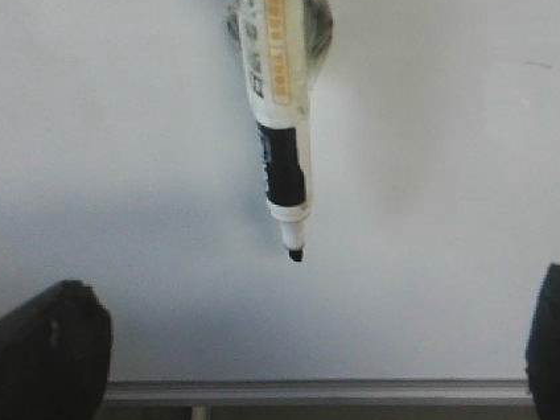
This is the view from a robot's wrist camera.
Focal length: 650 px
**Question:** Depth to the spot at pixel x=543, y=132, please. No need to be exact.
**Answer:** 20 centimetres.

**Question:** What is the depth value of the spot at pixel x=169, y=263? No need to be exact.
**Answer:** 26 centimetres.

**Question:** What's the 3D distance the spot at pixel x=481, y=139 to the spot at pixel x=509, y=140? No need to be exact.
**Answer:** 1 centimetre.

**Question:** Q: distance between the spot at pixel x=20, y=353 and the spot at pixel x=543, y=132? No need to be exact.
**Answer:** 17 centimetres.

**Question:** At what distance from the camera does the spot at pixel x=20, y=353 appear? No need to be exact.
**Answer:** 8 centimetres.

